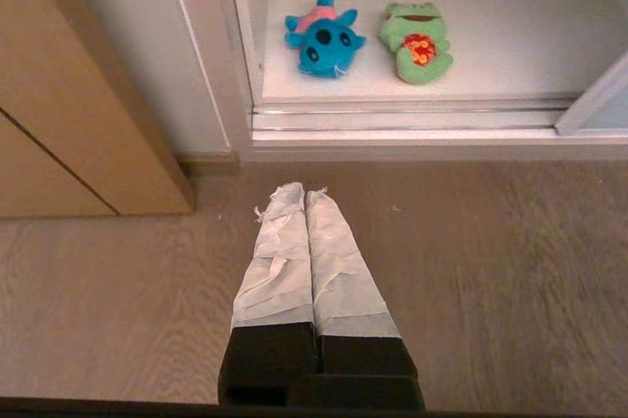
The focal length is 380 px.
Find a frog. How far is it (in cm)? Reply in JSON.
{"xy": [413, 28], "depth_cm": 70.8}
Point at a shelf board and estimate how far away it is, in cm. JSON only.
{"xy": [534, 47], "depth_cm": 75.1}
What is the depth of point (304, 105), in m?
0.754
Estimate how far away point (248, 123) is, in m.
0.702
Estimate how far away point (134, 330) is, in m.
0.675
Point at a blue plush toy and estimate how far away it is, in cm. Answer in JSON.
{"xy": [320, 33], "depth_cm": 72.0}
